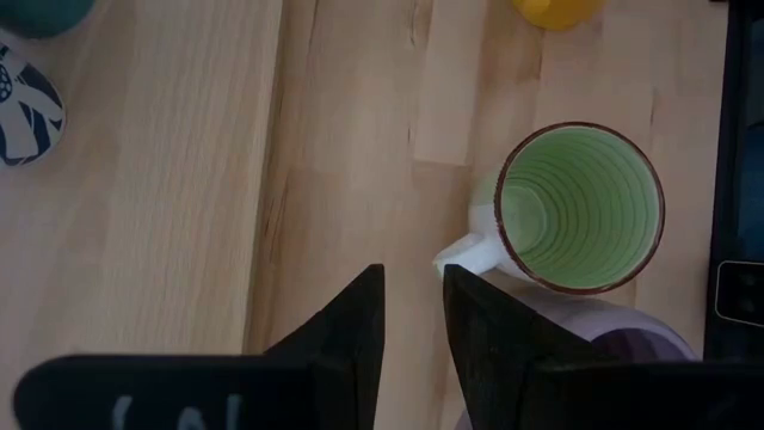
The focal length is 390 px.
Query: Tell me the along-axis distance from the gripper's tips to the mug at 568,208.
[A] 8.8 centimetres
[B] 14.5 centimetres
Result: B
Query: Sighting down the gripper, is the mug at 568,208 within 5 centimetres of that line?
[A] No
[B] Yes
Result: A
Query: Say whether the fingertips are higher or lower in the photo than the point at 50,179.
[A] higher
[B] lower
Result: B
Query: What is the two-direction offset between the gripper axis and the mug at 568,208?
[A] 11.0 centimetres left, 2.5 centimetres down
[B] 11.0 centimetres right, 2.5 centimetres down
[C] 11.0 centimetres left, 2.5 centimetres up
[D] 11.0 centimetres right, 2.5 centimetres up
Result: B
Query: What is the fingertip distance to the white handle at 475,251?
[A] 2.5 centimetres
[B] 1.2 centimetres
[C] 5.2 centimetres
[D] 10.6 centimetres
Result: D
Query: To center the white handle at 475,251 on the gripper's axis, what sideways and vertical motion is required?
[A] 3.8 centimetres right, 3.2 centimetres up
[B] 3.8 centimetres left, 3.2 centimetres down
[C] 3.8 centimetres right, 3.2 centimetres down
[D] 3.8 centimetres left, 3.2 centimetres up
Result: C
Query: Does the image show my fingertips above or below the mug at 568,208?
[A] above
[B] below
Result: B
